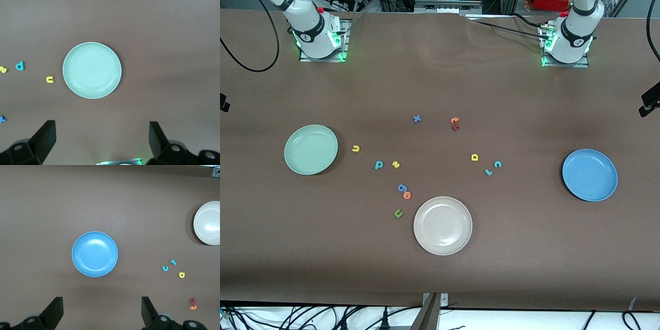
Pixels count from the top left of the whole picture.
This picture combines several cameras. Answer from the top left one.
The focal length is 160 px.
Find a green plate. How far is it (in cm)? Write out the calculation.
Position in the image: (91, 70)
Edges: (71, 49), (112, 91)
Apparent span = √((112 − 71)² + (91 − 49)²) = 59 px
Real span ≈ 19.8 cm
Distance from the camera = focal length × real span / apparent span = 160 × 19.8 / 59 = 53.7 cm
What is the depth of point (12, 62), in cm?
55.6
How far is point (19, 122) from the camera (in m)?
0.615
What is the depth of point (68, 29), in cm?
53.0
